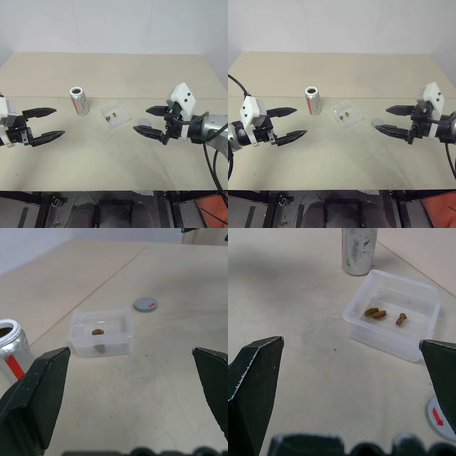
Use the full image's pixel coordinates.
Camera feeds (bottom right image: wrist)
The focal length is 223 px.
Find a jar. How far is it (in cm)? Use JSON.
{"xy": [358, 236], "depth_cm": 32.7}
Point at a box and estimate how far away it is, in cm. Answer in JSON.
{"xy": [394, 312], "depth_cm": 32.0}
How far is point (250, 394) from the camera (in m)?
0.066
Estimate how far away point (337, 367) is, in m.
0.269
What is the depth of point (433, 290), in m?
0.308
